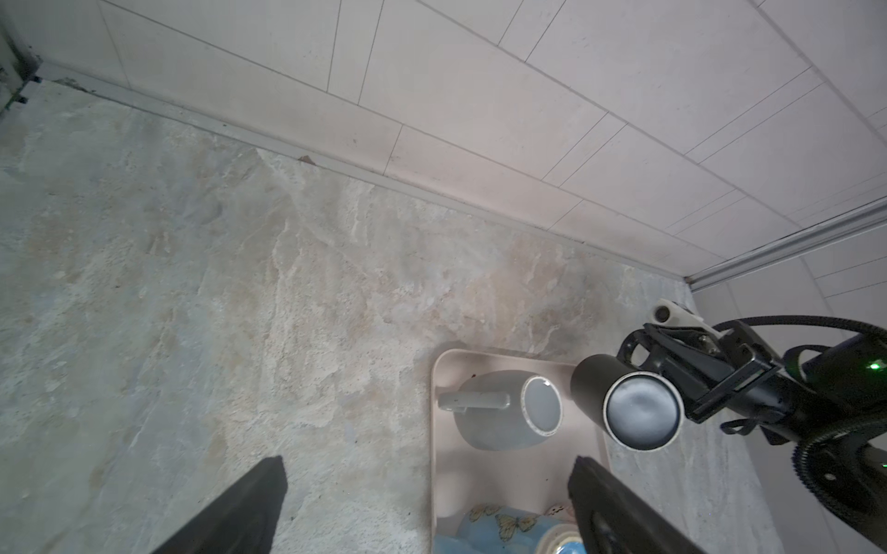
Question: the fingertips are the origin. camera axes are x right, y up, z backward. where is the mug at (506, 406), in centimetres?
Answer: (7.5, -5.0, -20.2)

